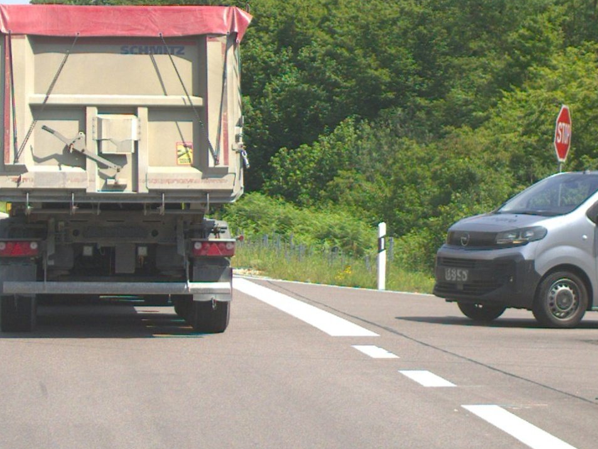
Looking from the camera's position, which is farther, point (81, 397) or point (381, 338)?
point (381, 338)

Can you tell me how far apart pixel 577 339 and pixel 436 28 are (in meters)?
49.7

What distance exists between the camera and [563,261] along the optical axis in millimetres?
24561

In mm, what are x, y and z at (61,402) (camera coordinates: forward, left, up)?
(15199, 1686, -1252)

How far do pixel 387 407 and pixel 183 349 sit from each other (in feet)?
18.2

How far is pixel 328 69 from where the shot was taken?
7334 cm

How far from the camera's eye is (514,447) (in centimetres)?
1277

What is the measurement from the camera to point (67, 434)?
1315cm

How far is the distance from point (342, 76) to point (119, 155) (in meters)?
52.8

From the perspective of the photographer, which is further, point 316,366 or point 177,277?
point 177,277

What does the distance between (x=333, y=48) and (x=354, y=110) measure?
2.52 meters

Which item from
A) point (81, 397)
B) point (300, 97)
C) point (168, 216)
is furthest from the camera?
point (300, 97)

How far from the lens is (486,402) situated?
1541cm

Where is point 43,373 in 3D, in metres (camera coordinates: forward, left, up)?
(17.55, 2.09, -1.21)

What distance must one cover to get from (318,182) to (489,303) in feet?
127

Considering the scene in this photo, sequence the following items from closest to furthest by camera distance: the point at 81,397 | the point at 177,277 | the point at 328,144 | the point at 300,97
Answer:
1. the point at 81,397
2. the point at 177,277
3. the point at 328,144
4. the point at 300,97

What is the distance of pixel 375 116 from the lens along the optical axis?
7132 cm

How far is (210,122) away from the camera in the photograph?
21.3 metres

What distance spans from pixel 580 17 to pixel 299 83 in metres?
19.8

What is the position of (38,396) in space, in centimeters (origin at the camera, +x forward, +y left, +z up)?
(1564, 191, -125)

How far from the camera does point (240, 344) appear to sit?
21.1 m

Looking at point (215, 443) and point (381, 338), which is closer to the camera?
point (215, 443)

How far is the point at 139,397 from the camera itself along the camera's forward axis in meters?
15.7
